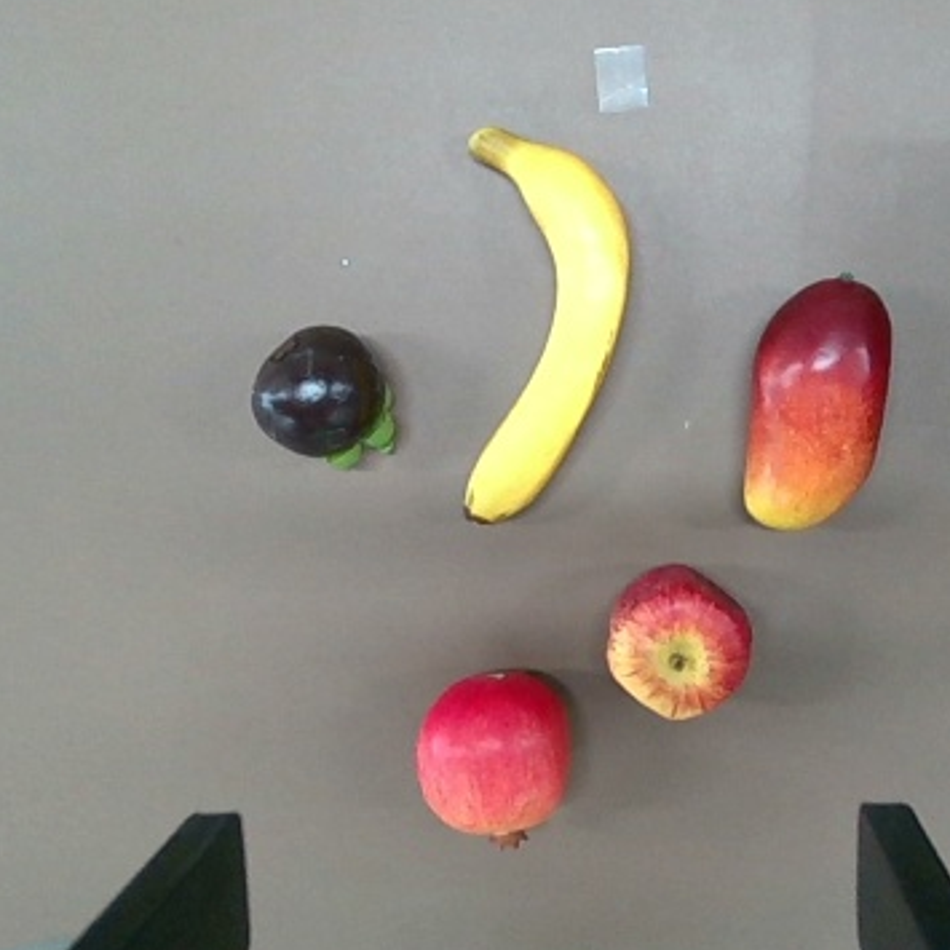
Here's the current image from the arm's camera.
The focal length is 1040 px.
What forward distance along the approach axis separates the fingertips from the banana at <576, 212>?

0.334 metres

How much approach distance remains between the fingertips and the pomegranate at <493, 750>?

0.316 metres

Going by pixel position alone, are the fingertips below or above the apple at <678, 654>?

below

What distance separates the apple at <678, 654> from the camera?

0.483 metres

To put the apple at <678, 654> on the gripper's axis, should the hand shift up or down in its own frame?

down

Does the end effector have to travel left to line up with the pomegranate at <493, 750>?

yes

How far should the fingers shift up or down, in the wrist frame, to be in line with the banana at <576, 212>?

up: 0.140 metres

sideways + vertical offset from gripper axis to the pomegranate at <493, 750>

left: 0.052 metres, down: 0.112 metres

